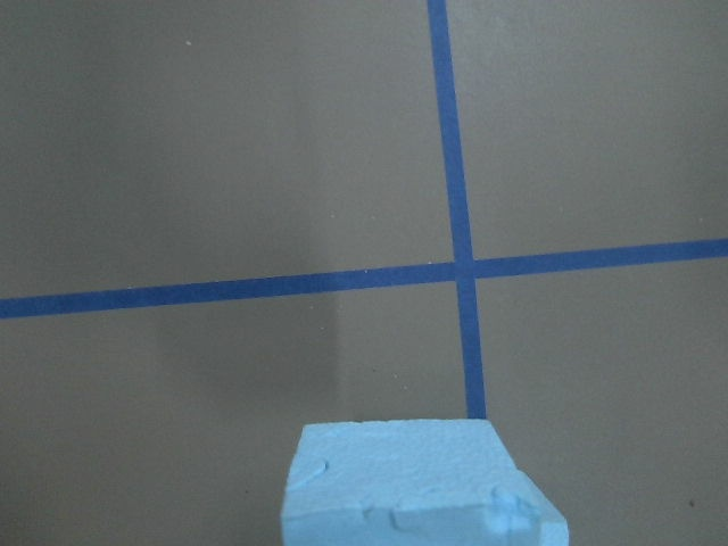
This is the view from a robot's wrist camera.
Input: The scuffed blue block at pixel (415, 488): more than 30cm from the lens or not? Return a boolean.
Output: false
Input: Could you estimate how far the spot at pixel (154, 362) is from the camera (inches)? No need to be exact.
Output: 10in
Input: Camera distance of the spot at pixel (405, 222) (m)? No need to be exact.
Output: 0.27m
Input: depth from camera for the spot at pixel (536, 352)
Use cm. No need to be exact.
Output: 28cm
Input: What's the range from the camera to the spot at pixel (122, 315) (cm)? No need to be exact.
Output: 26cm
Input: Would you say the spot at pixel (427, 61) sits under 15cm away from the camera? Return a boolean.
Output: false
